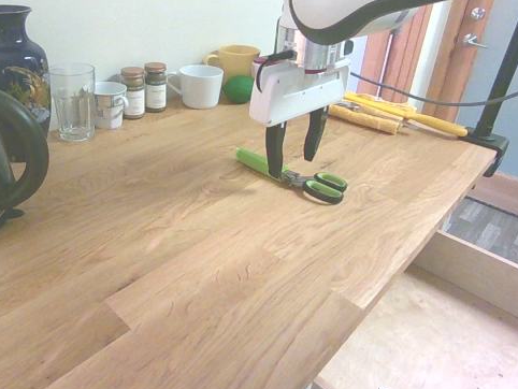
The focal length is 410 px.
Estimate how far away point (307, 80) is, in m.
0.601
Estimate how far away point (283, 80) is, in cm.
55.6
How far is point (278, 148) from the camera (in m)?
0.616
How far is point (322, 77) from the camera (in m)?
0.626
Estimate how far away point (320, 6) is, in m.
0.425
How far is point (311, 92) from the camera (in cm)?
61.2
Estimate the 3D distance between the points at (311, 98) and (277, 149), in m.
0.091
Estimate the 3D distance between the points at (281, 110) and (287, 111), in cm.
1.6
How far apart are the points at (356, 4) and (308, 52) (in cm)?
15.3
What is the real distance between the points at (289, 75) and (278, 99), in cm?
3.5
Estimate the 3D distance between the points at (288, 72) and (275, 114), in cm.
5.9
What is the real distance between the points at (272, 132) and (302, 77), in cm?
9.0
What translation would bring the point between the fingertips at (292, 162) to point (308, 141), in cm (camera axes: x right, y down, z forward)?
3.0, -3.5, 1.4
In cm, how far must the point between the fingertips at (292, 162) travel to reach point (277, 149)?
7.1
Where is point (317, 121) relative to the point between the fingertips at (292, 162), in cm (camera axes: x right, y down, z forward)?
3.8, -6.6, -0.9
